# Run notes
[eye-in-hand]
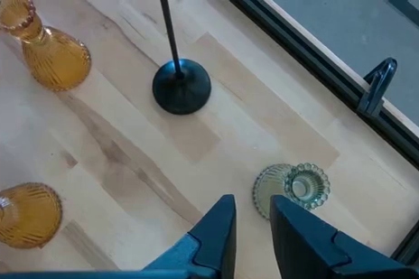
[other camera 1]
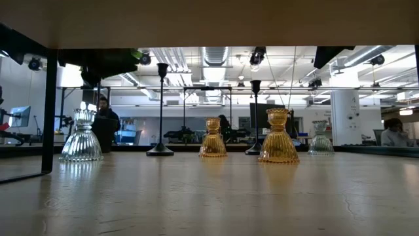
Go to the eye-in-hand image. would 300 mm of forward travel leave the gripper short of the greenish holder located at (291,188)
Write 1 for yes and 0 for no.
0
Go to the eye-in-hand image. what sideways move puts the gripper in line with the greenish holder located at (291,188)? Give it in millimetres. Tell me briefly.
Looks like 41 mm to the right.
